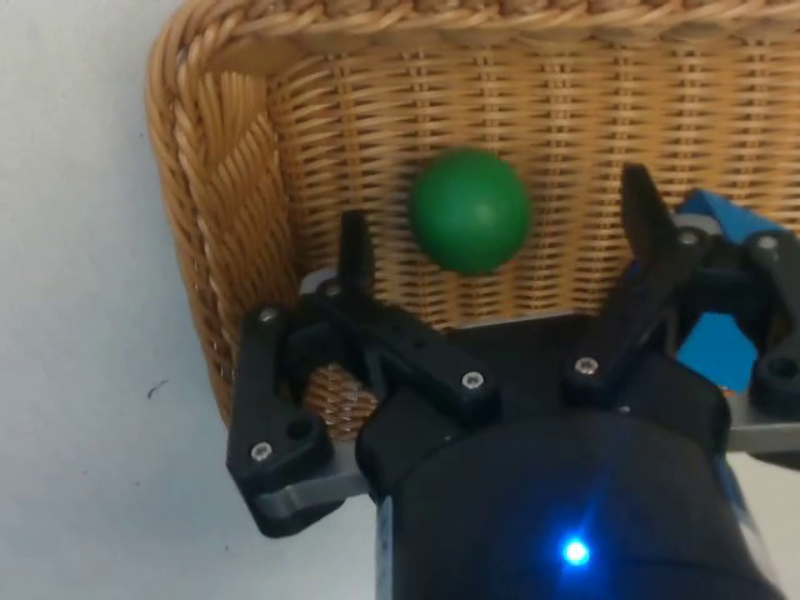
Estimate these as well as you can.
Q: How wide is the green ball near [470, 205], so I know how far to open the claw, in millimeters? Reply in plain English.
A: The physical width of the green ball near [470, 205] comes out to 43 millimeters.
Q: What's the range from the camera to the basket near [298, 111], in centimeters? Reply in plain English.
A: In camera coordinates, the basket near [298, 111] has a depth of 26.9 centimeters.
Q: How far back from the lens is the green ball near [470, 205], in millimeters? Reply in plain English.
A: In this image, the depth of the green ball near [470, 205] is roughly 264 millimeters.
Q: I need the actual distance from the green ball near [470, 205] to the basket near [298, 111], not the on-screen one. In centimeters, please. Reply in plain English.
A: Straight-line distance, the green ball near [470, 205] to the basket near [298, 111]: 7.0 centimeters.
